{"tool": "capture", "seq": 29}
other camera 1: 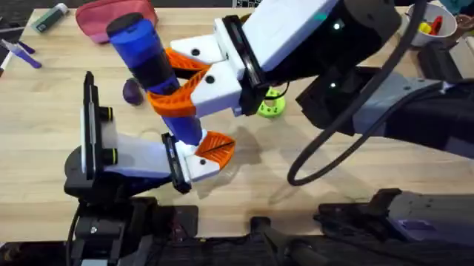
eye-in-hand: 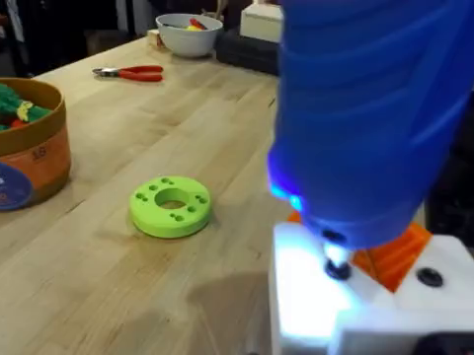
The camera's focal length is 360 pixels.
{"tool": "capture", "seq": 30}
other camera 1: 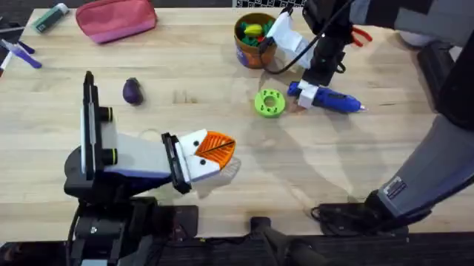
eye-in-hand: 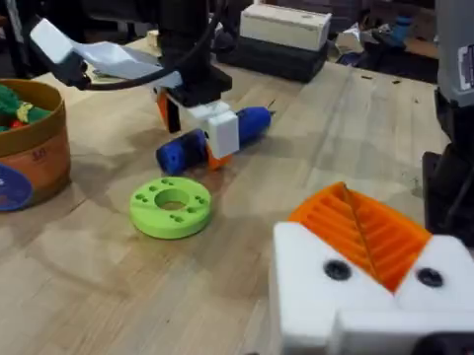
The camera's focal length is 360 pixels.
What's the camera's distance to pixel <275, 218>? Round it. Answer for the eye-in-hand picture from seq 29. From the lens, pixel <275, 218> is about 42 cm away.
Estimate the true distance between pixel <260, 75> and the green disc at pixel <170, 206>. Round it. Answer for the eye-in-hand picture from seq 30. The green disc at pixel <170, 206> lies at a distance from pixel <260, 75> of about 49 cm.
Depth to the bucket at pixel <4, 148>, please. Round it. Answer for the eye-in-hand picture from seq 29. From the look of it, the bucket at pixel <4, 148> is 35 cm from the camera.
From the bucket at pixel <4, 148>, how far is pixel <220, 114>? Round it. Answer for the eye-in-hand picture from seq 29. Pixel <220, 114> lies at a distance from the bucket at pixel <4, 148> of about 35 cm.
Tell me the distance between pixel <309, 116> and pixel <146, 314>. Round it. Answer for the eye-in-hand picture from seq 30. The direct distance between pixel <309, 116> and pixel <146, 314> works out to 47 cm.
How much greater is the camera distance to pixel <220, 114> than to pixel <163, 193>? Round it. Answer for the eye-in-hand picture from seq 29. The front-to-back separation from pixel <163, 193> back to pixel <220, 114> is 22 cm.
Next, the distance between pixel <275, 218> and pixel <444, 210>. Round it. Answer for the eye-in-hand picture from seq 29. The distance of pixel <275, 218> from pixel <444, 210> is about 21 cm.
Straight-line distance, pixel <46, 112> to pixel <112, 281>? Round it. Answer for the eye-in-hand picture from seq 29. Measured in 3D, the distance from pixel <46, 112> to pixel <112, 281> is 20 cm.
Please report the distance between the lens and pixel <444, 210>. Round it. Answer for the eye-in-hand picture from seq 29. The distance from the camera to pixel <444, 210> is 43 cm.
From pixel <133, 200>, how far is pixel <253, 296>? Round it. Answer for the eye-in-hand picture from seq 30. A straight line from pixel <133, 200> to pixel <253, 296> would be 17 cm long.
